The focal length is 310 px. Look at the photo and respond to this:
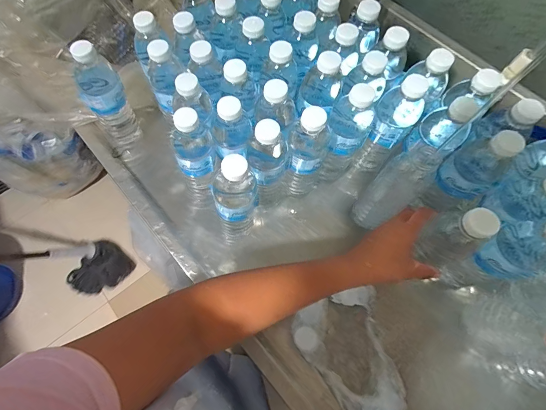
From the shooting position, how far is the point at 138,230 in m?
1.048

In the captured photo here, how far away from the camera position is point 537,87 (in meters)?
0.594

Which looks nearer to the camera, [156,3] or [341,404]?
[341,404]

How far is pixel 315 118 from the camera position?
1.275 feet

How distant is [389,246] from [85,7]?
83.1 cm

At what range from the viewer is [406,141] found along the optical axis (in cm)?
47.5

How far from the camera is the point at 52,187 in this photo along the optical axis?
128.5 centimetres

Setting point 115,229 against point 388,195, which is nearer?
point 388,195

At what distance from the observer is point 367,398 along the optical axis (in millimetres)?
438

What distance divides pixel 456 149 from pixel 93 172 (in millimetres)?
1405

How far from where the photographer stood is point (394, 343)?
0.490 metres

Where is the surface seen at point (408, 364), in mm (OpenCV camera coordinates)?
(197, 236, 478)

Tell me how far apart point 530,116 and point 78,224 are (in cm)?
186.8

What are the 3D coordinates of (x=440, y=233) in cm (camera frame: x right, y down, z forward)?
(19.9, 3.4, 39.4)

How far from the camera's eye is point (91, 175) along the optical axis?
1350 mm

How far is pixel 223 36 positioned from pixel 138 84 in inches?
9.27

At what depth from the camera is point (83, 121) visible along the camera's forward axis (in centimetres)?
58.6

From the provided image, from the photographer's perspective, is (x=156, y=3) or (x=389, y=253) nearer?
(x=389, y=253)

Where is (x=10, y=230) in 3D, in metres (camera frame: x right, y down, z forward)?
(-1.276, 0.123, 1.373)

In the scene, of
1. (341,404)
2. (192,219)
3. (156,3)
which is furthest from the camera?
(156,3)

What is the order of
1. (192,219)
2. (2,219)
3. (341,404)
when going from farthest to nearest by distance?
(2,219) > (192,219) > (341,404)

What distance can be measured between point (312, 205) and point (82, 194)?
4.401 ft

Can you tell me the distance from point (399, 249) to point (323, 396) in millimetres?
242
